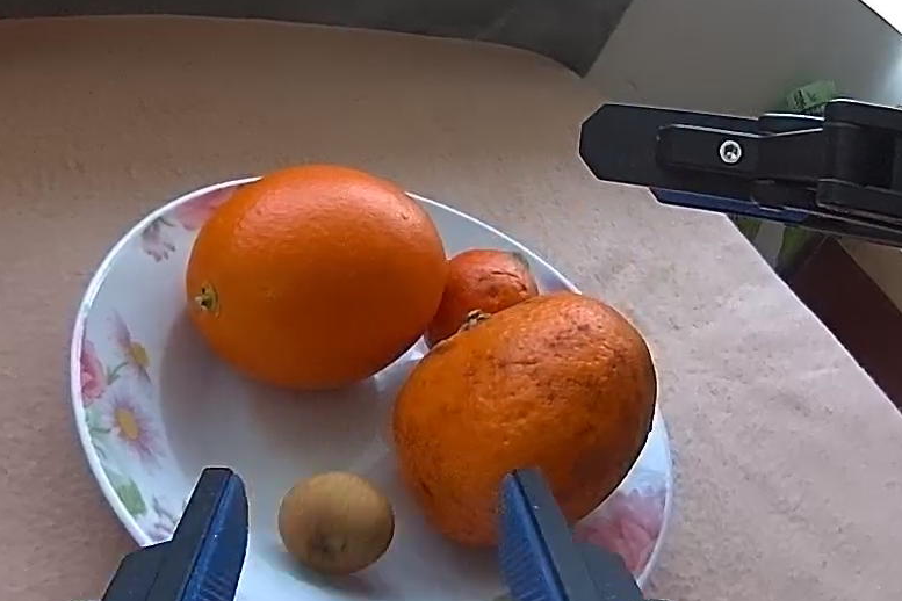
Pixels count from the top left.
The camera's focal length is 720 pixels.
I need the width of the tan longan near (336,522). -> roughly 2.8 cm
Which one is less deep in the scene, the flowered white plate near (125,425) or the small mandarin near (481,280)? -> the flowered white plate
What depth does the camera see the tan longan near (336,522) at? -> roughly 15.9 cm
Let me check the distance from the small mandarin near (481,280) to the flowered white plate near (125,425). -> roughly 11.4 cm
